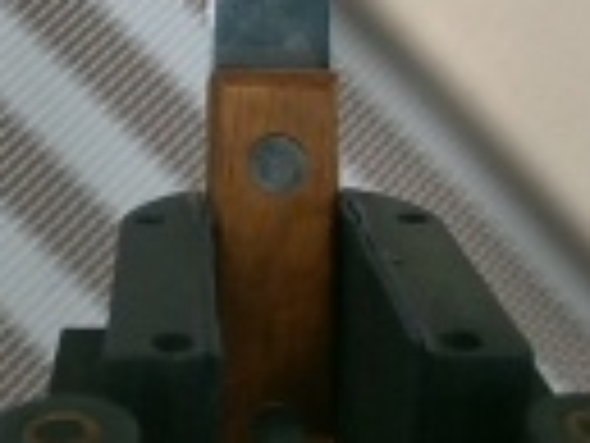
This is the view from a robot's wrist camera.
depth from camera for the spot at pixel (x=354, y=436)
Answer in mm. 88 mm
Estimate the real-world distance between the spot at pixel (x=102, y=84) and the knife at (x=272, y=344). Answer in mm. 78 mm
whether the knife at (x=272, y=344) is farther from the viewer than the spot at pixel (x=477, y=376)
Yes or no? yes
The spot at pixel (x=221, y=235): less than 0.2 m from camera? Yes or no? yes
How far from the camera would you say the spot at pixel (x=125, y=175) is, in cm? 15.7 cm
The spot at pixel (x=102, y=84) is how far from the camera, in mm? 157 mm
